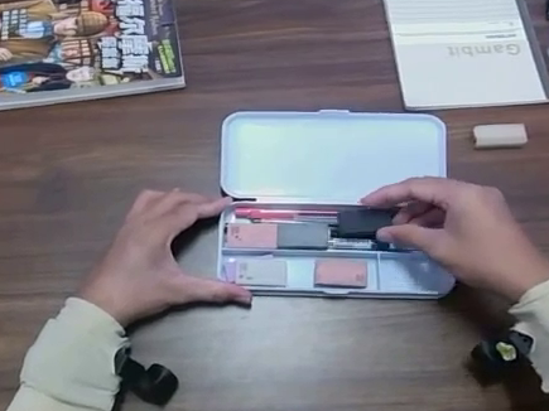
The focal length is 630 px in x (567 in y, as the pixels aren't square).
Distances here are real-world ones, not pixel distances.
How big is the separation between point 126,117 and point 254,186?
0.158 meters

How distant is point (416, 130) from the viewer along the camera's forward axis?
23.05 inches

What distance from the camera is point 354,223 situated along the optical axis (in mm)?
560

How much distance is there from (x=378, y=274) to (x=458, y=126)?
0.641 ft

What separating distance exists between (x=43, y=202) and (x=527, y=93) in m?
0.484

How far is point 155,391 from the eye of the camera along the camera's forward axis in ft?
1.644

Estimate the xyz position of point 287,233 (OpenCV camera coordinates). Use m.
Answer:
(0.010, 0.027, 0.560)

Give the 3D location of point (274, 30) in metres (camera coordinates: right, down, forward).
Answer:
(-0.001, -0.207, 0.662)

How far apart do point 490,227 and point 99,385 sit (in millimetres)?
314

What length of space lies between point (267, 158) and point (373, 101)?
0.453 ft

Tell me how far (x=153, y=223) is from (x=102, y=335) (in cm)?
10.6

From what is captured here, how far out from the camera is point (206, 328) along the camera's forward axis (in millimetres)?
540

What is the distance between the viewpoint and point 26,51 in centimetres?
62.4

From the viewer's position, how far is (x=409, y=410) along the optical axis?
0.526m

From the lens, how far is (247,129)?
1.874 feet

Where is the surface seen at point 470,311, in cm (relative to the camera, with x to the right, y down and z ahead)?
(16.5, 9.9, 55.7)

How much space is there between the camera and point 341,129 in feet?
1.898

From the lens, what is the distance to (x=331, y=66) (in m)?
0.654
